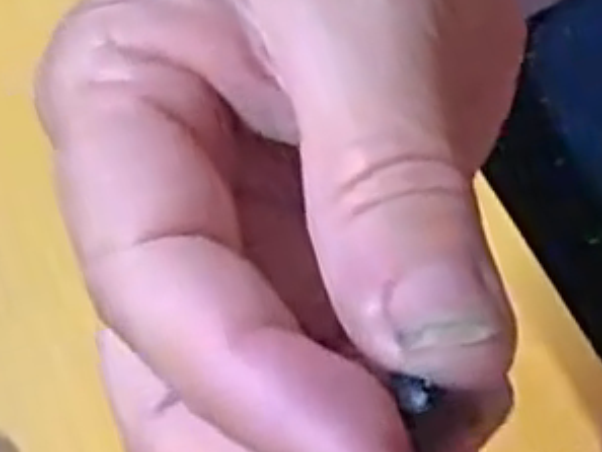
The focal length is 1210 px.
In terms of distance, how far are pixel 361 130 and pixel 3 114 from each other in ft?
0.722

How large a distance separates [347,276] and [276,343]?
17mm

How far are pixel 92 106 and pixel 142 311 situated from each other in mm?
36

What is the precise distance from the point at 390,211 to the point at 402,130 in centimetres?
1.2

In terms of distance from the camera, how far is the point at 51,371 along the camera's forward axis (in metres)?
0.319

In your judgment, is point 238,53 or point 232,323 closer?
point 232,323

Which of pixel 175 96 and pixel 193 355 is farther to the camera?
pixel 175 96

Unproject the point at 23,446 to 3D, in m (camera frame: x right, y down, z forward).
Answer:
(-0.072, 0.057, 0.312)

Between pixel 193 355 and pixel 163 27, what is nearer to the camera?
pixel 193 355

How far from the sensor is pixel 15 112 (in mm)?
357

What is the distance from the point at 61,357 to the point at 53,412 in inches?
0.59

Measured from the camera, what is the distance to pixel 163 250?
0.489 feet

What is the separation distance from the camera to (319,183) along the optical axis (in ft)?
0.529

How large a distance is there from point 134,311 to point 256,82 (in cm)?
4.4

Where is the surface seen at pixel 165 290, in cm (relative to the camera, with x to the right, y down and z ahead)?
(-1.7, 0.8, 14.6)

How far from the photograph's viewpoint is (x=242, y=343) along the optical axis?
0.460 feet

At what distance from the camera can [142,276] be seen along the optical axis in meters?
0.148

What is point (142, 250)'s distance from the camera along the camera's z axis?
150 millimetres

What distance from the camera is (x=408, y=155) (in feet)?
0.513

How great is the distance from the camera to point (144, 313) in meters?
0.147

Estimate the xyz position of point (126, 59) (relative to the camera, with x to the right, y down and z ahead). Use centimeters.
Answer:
(-2.5, -2.4, 17.1)
